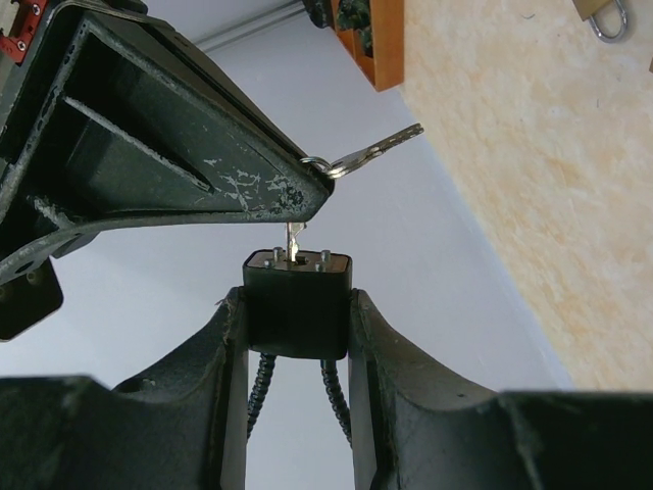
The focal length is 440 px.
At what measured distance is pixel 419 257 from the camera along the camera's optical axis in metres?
0.729

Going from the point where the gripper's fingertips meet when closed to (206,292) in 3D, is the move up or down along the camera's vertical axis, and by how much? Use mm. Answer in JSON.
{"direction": "down", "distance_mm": 61}

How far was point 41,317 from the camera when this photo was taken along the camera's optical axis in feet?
0.639

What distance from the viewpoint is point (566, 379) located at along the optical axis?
0.642 metres

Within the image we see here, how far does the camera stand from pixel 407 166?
0.775m

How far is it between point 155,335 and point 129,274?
0.121 metres

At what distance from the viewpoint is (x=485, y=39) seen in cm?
48.1

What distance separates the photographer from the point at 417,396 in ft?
0.220

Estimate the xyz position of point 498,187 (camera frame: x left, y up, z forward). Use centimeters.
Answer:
(-22.6, 7.6, 59.3)

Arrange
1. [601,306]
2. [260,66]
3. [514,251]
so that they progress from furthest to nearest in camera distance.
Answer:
[260,66] > [514,251] > [601,306]

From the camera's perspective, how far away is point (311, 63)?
847 mm

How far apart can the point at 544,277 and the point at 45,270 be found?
56.2 centimetres

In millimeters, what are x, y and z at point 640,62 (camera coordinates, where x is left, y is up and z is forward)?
(-221, 129, 320)

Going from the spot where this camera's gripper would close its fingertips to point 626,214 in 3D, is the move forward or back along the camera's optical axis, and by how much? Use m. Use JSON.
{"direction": "forward", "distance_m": 0.246}

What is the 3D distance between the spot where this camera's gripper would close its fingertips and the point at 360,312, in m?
0.033

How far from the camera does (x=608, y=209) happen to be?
1.359ft

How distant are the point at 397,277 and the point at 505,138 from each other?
0.281m

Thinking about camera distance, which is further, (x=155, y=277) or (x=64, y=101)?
(x=155, y=277)

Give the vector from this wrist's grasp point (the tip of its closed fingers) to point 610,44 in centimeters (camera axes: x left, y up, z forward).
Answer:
(-22.0, 16.9, 18.8)

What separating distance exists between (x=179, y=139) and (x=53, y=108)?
0.112 feet

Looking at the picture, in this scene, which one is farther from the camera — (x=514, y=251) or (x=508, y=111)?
(x=514, y=251)

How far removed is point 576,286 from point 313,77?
1.898 ft

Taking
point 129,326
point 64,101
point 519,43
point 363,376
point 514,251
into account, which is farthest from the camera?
point 129,326

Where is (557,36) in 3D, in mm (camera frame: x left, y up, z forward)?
(-196, 177, 382)

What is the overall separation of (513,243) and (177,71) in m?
0.585

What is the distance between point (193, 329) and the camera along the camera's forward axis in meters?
0.721
